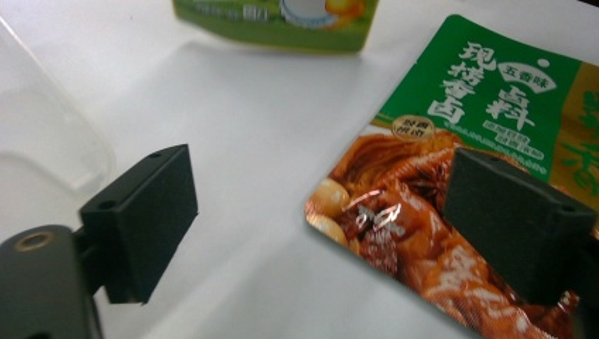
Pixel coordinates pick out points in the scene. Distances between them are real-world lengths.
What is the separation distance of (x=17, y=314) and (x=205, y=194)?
12.5 centimetres

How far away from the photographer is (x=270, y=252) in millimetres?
154

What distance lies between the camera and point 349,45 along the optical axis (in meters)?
0.237

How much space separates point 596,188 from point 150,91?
0.937ft

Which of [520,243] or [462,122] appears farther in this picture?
[462,122]

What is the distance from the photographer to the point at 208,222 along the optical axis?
161 millimetres

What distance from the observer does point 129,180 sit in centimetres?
7.8

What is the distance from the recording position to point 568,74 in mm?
225

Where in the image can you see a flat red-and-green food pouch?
(458, 141)

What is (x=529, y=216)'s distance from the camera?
0.227 feet

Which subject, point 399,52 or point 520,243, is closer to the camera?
point 520,243

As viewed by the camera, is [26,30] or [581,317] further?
[26,30]

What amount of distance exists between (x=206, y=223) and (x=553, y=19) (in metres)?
0.373

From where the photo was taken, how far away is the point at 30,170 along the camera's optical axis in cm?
17.5

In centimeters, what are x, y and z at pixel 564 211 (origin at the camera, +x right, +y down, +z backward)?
(5.5, 0.9, -6.3)

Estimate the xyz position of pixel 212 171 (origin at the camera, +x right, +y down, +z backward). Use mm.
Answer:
(-51, 1, -180)

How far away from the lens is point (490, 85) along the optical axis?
8.77 inches

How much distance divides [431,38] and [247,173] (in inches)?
8.19
